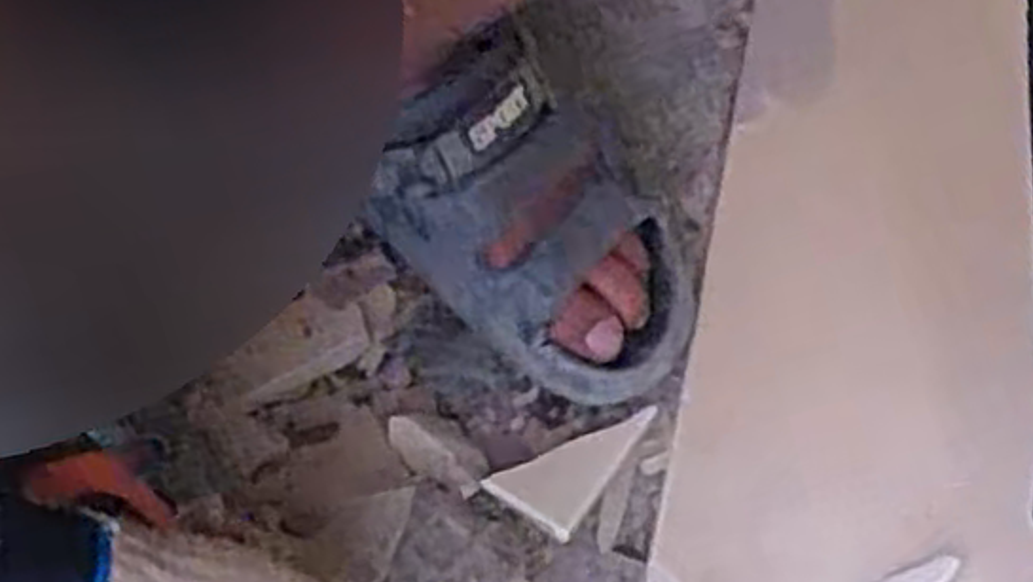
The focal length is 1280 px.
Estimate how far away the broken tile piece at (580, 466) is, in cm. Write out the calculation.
Edges: (480, 488), (659, 409)
True size ≈ 9.3 cm
Size in the image = sqrt((659 - 480)^2 + (488 - 409)^2) = 196 px
Distance from the camera = focal length * true size / size in the image = 1280 * 9.3 / 196 = 60.7 cm
